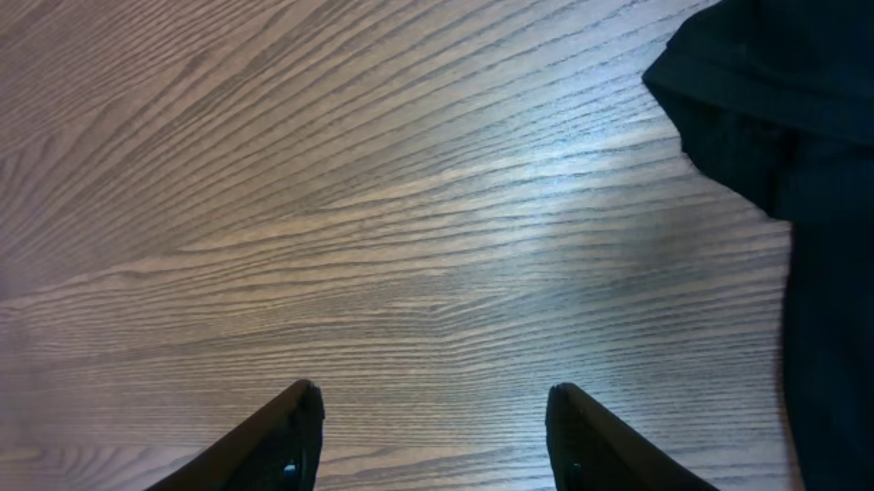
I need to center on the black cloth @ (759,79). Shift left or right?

right

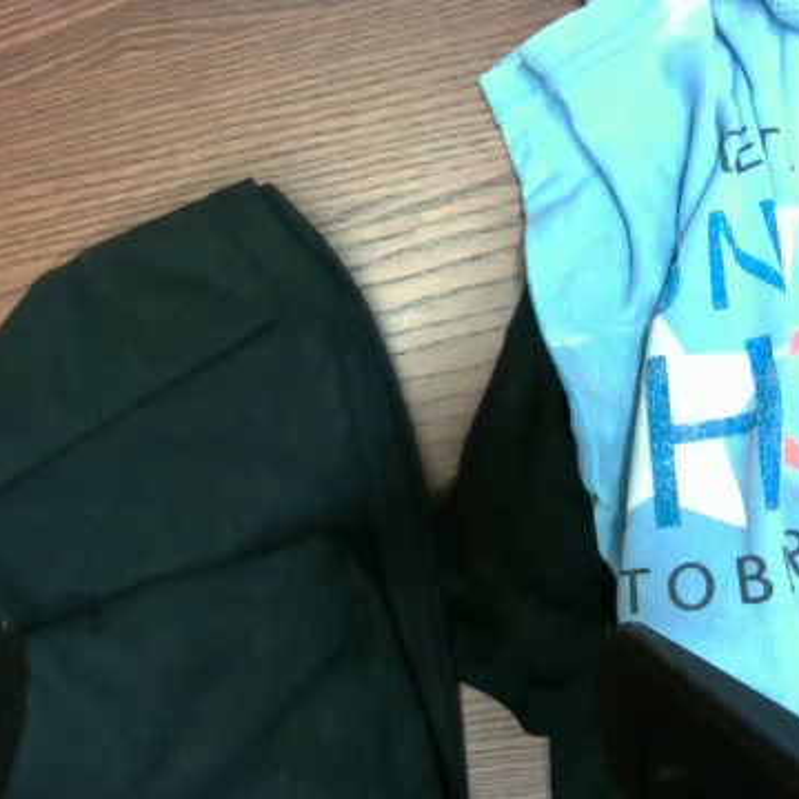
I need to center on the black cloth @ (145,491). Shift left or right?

left

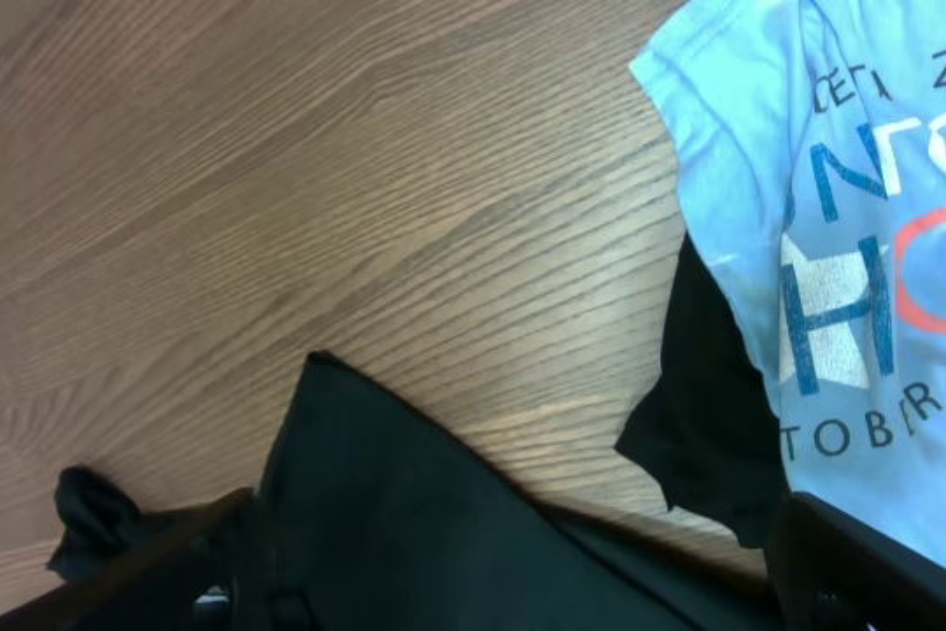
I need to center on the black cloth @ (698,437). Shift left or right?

right

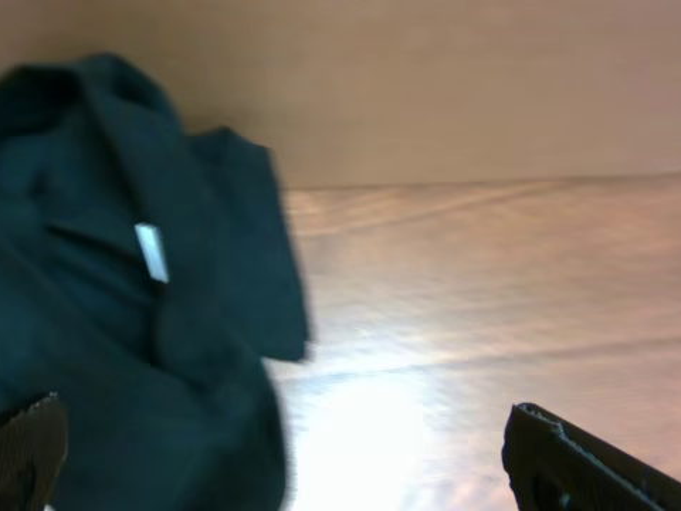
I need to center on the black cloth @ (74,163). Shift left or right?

left

